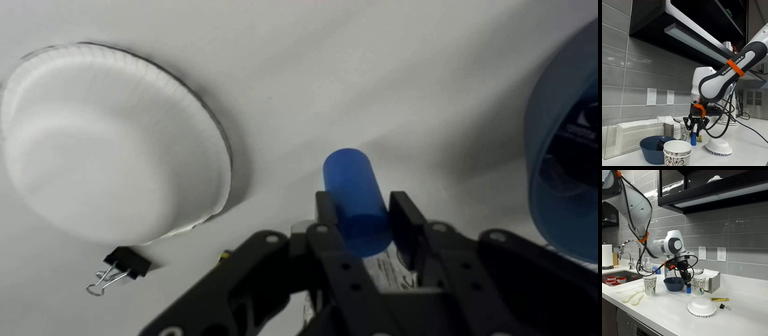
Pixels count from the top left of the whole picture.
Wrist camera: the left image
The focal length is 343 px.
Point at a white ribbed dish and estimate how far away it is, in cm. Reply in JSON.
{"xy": [108, 144], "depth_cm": 18.8}
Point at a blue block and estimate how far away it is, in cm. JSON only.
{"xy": [355, 196], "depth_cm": 16.7}
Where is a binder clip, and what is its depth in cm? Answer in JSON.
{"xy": [128, 262], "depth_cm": 29.5}
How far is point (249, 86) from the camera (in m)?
0.213
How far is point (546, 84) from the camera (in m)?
0.189
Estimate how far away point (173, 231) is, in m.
0.253
